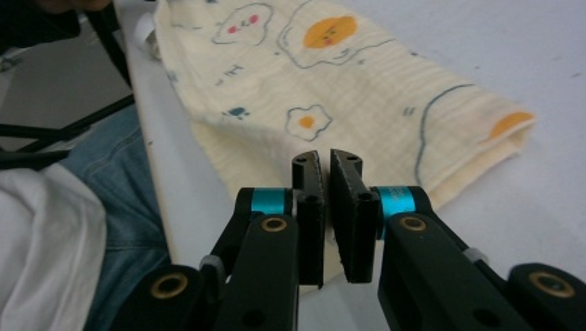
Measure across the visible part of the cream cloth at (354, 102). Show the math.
Physical span ≈ 20.5 cm
Opposite edges: (177, 93), (528, 112)
Apparent span = √((528 - 177)² + (112 - 93)²) = 352 px
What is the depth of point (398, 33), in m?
0.207
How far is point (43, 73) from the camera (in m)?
1.844
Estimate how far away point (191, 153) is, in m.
0.197
